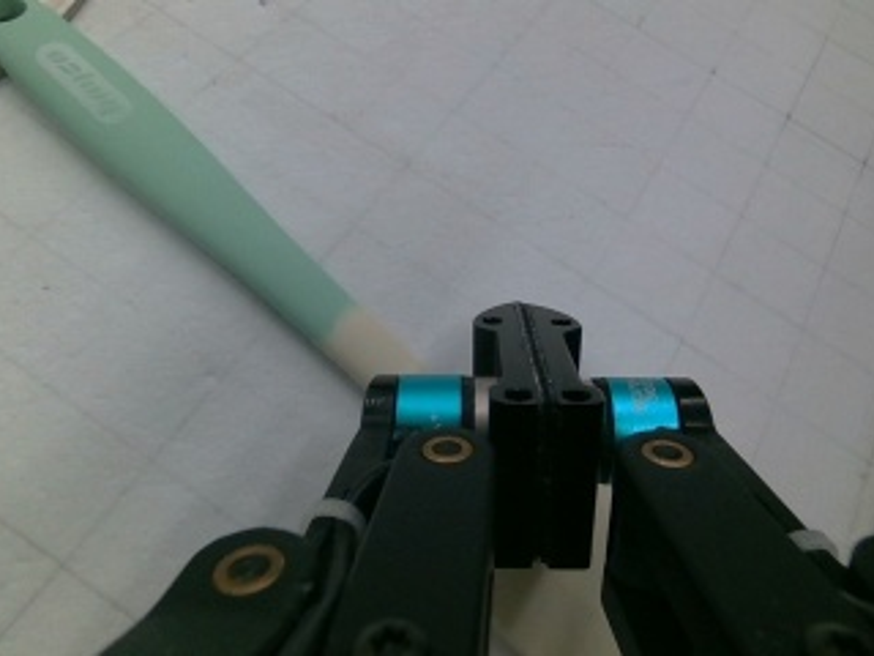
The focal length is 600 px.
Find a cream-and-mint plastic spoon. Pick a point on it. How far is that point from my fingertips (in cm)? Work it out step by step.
Where the fingertips would meet: at (515, 367), depth ~ 11.4 cm
Cream-and-mint plastic spoon: at (99, 105), depth ~ 12.4 cm
Ahead = object depth - fingertip depth = 12.4 - 11.4 = 1.0 cm
Right of the fingertips ~ -8.6 cm
Down from the fingertips ~ -5.4 cm
Straight-line distance = sqrt(ahead**2 + right**2 + down**2) = sqrt(1.0**2 + (-8.6)**2 + (-5.4)**2) = 10.2 cm
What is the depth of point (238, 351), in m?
0.11
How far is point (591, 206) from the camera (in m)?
0.14
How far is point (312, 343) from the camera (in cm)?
11.7
